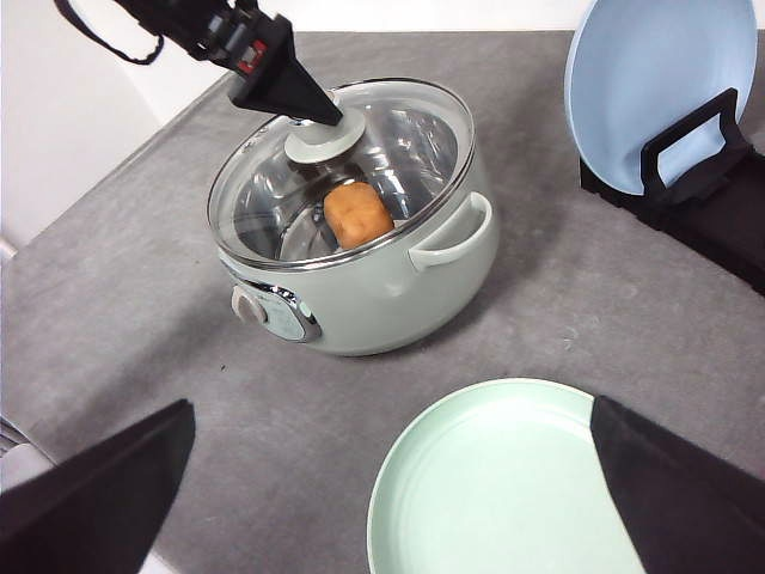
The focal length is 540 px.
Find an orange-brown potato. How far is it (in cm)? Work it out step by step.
Pixel: (356, 215)
Edge pixels: (330, 225), (380, 200)
Size in pixels = √((380 - 330)² + (225 - 200)²) = 56 px
True size ≈ 5.1 cm
Depth = focal length × true size / size in pixels = 540 × 5.1 / 56 = 49.2 cm
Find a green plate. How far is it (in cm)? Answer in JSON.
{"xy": [490, 484], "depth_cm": 38.1}
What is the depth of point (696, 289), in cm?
44.2
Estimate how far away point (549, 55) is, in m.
0.73
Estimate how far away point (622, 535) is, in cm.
33.9
